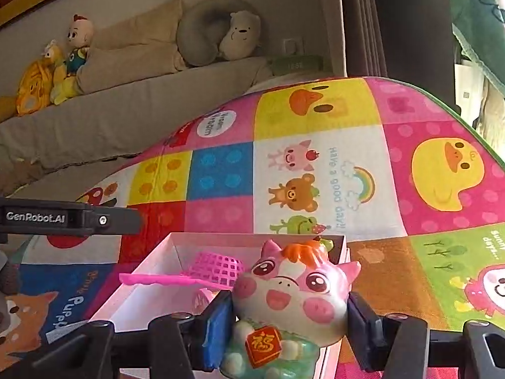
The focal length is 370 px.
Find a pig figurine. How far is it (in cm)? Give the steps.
Location: (289, 301)
Opposite edges: (232, 295), (343, 335)
Size in the image = sqrt((343 - 232)**2 + (335 - 295)**2) = 118 px
Actual size ~ 4.2 cm
Distance = focal length * actual size / size in the image = 370 * 4.2 / 118 = 13.2 cm
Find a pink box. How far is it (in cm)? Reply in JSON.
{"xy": [132, 306], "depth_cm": 33.4}
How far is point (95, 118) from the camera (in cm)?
128.8
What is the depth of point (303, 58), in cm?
108.9
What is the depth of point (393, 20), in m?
0.886
